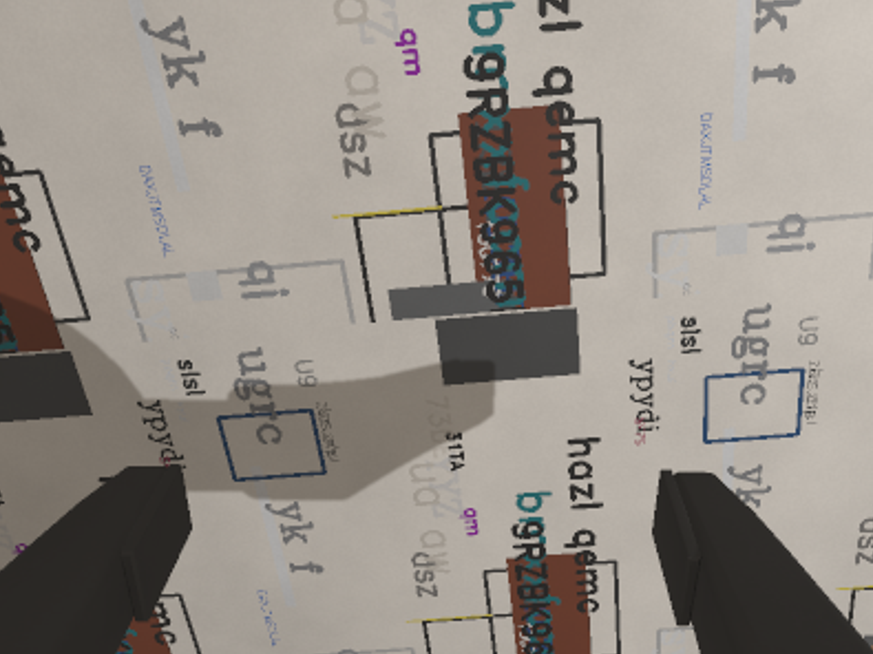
delta to the sheet of paper @ [467, 279] (gripper frame) (cm; use signs: + is left and up and forward) = [-0.8, 1.9, 6.0]
the point at [726, 462] sideways correction (cm; count left as positive) = -7.8
lateral and vertical end effector move to the point at [312, 188] (cm; positive means left and up) = [2.8, 4.2]
